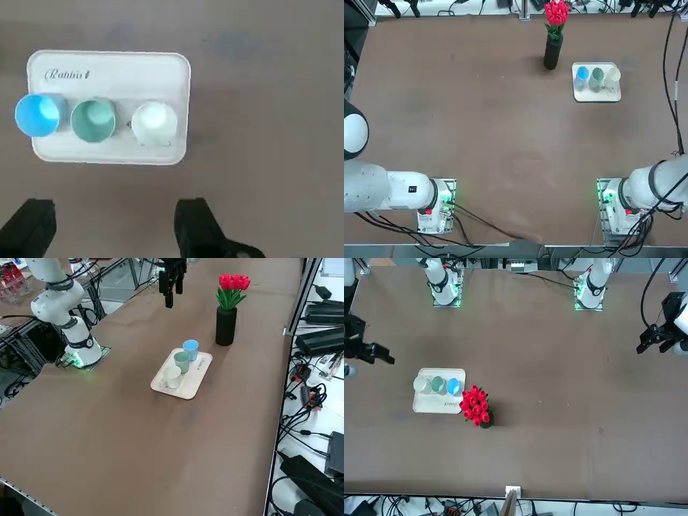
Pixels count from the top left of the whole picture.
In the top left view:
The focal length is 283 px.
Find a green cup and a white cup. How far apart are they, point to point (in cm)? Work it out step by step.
Green cup: at (93, 119), depth ≈ 55.0 cm
White cup: at (154, 122), depth ≈ 55.8 cm
Difference in the image plane ≈ 12.0 cm
Depth difference = 55.8 − 55.0 = 0.8 cm
Straight-line distance = √(difference in the image plane² + depth difference²) = √(12.0² + 0.8²) = 12.0 cm
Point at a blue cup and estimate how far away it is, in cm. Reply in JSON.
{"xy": [39, 115], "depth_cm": 52.6}
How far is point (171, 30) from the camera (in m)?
0.516
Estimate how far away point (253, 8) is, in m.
0.502
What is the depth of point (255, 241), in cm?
61.5
